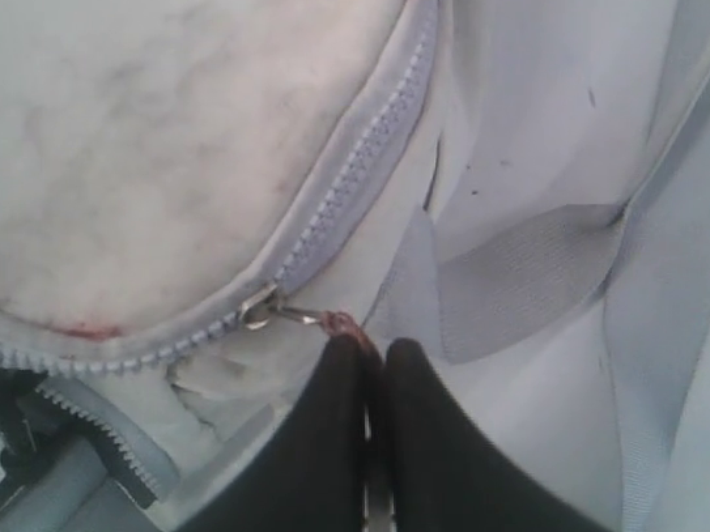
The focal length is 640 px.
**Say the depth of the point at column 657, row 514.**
~24.9 centimeters

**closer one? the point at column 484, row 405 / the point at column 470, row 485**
the point at column 470, row 485

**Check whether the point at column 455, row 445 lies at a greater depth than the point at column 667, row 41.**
no

